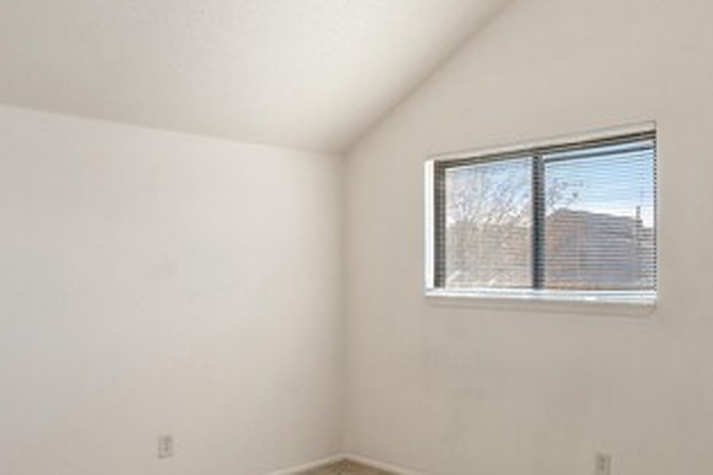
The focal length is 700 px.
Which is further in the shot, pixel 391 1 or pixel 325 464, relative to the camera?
pixel 325 464

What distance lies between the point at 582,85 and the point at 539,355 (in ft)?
4.17

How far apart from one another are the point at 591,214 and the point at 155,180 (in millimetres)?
2116

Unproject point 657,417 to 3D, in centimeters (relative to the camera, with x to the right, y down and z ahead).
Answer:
(126, 75, 276)

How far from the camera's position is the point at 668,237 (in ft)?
9.02

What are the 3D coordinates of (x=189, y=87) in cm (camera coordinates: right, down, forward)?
(-75, -68, 336)

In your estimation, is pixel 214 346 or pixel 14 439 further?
pixel 214 346

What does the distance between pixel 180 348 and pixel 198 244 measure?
1.77 feet

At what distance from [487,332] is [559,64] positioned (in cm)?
135

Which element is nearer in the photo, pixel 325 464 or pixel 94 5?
pixel 94 5

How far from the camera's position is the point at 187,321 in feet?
12.0

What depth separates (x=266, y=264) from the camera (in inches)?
157

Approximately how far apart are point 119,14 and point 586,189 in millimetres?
2105

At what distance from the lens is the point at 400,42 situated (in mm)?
3455

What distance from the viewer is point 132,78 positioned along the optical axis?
10.5 ft

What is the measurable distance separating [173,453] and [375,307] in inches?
52.4

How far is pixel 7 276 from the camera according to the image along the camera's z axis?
3.13 m

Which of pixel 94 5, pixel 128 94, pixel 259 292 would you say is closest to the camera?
pixel 94 5

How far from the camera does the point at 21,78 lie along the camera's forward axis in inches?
119

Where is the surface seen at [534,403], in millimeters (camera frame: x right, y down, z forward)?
(861, 797, 3244)

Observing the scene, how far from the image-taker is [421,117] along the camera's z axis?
387cm

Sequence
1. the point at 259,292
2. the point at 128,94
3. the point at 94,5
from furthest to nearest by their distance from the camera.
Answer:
1. the point at 259,292
2. the point at 128,94
3. the point at 94,5

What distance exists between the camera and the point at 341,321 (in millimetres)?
4327
